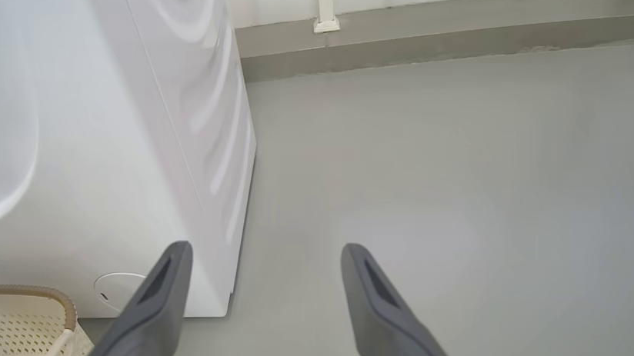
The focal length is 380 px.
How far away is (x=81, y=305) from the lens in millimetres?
455

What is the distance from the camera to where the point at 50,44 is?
0.24 metres

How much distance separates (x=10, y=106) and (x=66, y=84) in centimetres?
7.9

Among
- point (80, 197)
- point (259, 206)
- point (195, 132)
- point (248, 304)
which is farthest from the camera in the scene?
point (259, 206)

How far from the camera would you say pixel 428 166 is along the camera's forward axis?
687 millimetres

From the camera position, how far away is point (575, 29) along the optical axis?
3.078 ft

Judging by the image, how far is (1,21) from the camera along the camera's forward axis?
239 millimetres

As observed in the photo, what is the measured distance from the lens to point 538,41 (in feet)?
3.13

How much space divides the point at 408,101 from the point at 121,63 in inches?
26.78

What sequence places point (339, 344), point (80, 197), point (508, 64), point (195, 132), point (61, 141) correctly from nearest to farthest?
point (61, 141) < point (80, 197) < point (195, 132) < point (339, 344) < point (508, 64)

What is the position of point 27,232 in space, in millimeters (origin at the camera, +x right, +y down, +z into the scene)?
(-312, 59, 358)

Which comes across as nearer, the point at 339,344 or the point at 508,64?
the point at 339,344

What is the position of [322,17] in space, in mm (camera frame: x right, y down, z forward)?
(9, -412, 996)

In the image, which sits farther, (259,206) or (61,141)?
(259,206)

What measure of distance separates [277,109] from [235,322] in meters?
0.52

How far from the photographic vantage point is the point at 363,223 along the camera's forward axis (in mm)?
600

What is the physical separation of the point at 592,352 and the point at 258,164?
1.783 ft

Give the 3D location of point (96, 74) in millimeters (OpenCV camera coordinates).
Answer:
(-159, -75, 253)

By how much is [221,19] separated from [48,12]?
1.162 feet

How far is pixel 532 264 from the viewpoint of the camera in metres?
0.53

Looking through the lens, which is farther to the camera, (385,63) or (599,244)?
(385,63)

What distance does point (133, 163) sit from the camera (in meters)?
0.30

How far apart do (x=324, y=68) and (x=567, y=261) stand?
65.5cm
